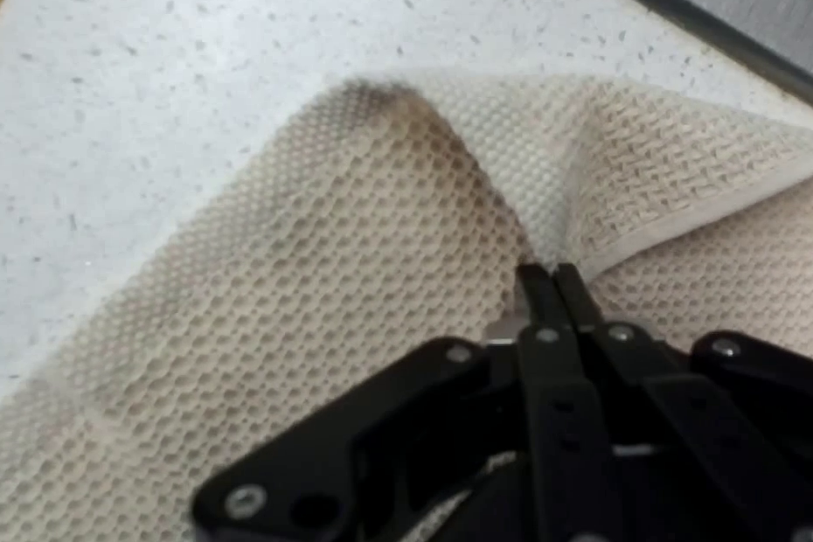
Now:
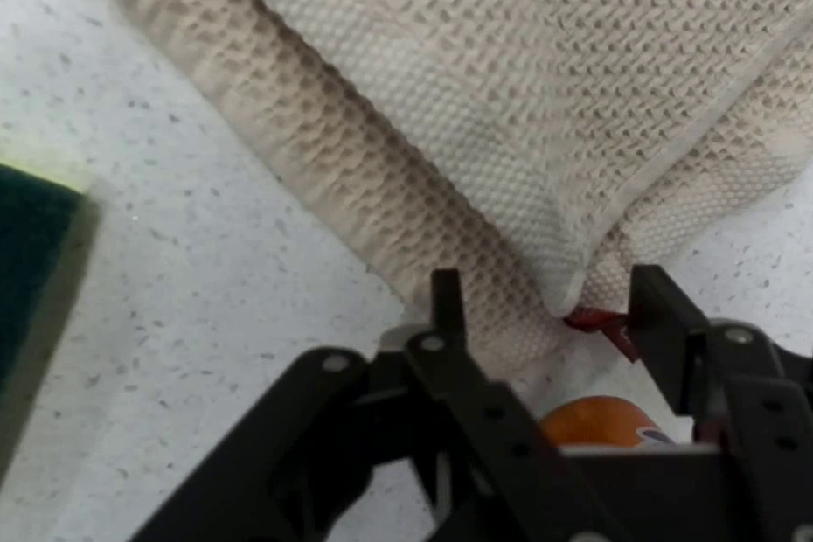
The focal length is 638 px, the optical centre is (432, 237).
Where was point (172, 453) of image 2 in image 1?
out of view
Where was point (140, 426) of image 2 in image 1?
out of view
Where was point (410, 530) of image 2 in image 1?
out of view
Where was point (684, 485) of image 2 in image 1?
on the gripper
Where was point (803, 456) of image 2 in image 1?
on the gripper
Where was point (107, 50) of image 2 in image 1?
out of view
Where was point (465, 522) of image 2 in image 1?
on the gripper
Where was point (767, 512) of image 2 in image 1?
on the gripper
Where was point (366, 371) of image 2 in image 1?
on the gripper
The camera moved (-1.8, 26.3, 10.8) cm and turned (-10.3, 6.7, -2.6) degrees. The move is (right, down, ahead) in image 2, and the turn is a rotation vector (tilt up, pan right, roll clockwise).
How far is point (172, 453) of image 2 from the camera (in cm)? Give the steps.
Same point in image 1: out of view, so can't triangulate
Estimated depth: about 18.5 cm
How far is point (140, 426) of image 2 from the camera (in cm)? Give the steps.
Same point in image 1: out of view, so can't triangulate
Estimated depth: about 18.0 cm
